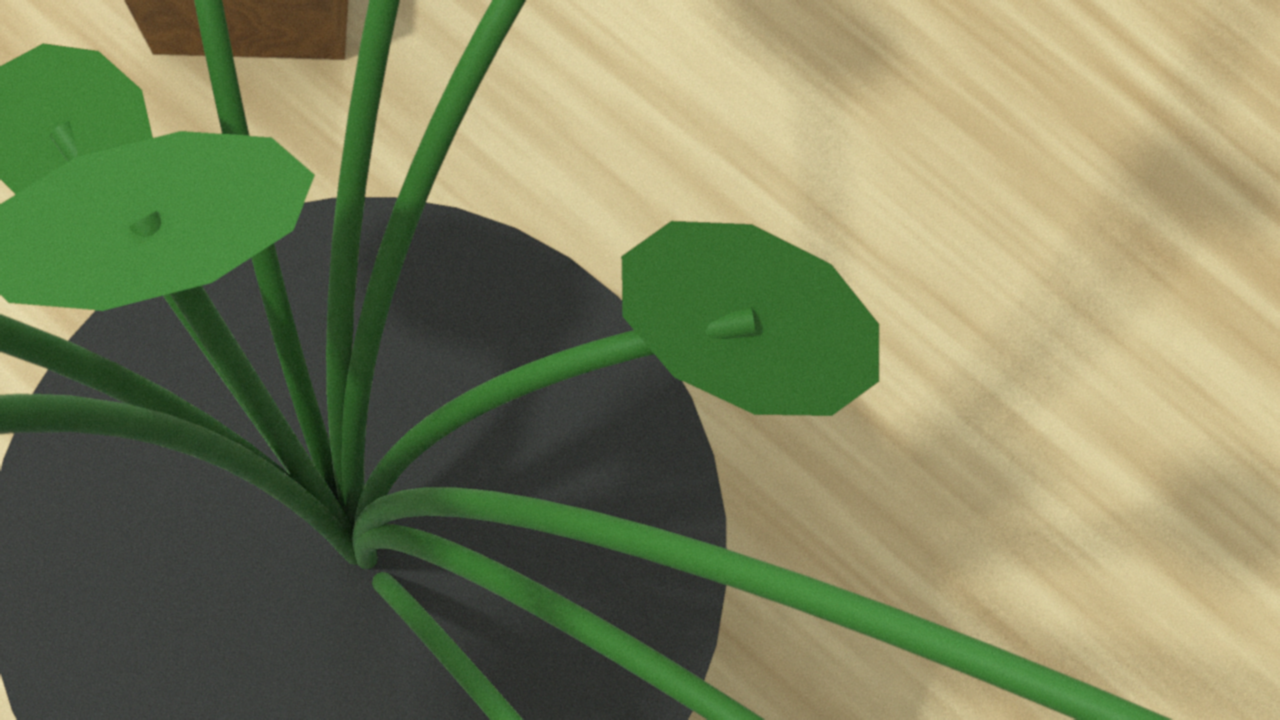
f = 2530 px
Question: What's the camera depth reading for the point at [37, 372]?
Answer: approximately 23.9 inches

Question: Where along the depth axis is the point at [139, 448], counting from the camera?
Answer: approximately 18.7 inches

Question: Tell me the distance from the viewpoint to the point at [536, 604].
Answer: approximately 13.3 inches

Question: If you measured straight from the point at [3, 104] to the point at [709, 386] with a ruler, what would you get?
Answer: approximately 4.4 inches

